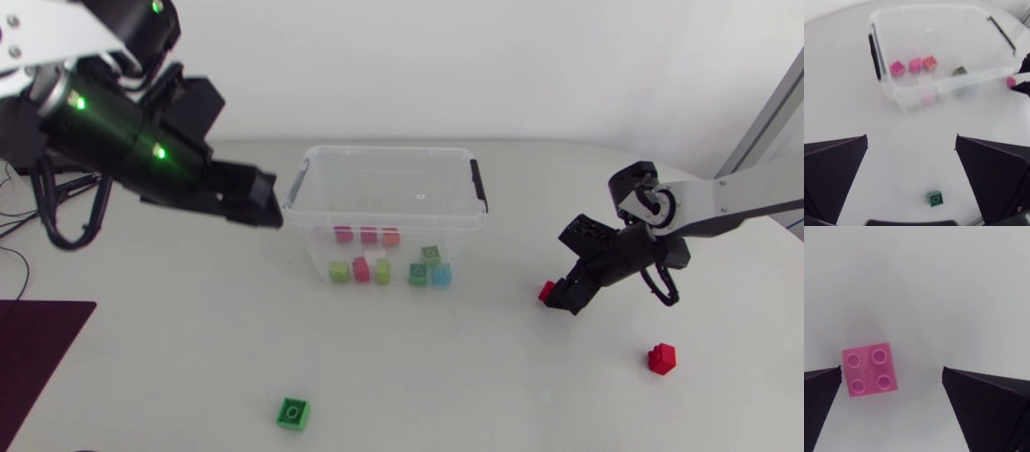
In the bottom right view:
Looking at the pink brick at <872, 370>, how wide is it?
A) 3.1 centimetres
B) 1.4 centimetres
A

